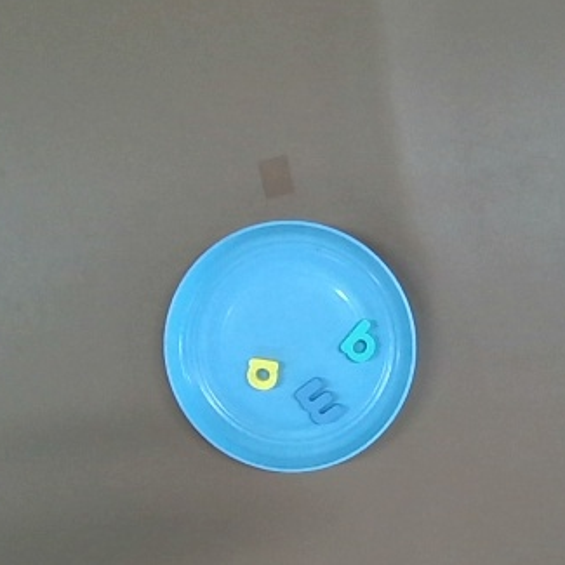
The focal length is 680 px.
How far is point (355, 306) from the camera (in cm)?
54.2
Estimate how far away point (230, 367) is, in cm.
54.8
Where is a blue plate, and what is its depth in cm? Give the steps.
Position in the image: (291, 331)
Opposite edges: (164, 346), (414, 346)
Span in pixels = 414 − 164 = 250 px
True span ≈ 19.7 cm
Depth = focal length × true span / span in pixels = 680 × 19.7 / 250 = 53.6 cm
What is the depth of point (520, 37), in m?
0.517
